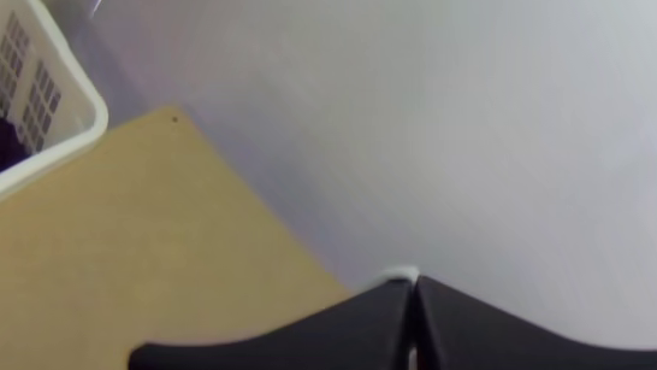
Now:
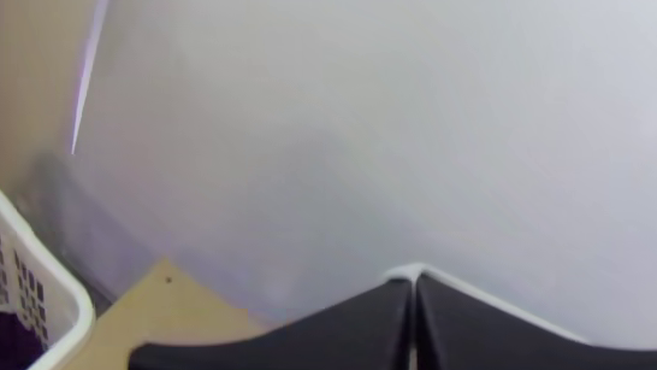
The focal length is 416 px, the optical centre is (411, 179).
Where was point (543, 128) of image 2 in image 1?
[519, 83]
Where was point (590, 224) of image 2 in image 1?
[535, 173]
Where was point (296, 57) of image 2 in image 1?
out of view
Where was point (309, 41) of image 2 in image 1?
out of view
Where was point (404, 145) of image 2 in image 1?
[406, 64]
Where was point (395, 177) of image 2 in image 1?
[390, 88]
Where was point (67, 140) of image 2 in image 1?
out of view
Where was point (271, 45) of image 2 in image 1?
out of view
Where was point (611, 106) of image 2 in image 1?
[577, 84]
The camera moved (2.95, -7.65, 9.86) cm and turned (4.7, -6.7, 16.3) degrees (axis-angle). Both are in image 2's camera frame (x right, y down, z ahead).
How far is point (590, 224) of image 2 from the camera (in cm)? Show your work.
Match in image 1: (535, 173)
Lens distortion: too large to triangulate
Depth ≈ 46.6 cm
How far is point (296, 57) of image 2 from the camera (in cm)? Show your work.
Match in image 1: out of view, so can't triangulate
Depth ≈ 47.2 cm
